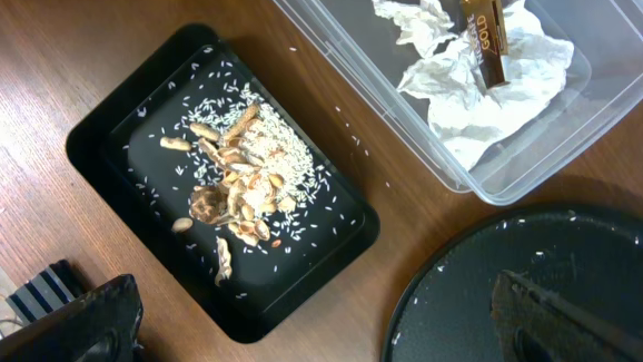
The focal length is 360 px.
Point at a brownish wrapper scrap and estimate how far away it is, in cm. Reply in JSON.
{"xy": [482, 7], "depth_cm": 33.2}
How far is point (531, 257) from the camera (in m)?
0.38
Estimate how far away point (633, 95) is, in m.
0.27
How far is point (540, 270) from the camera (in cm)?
37.8
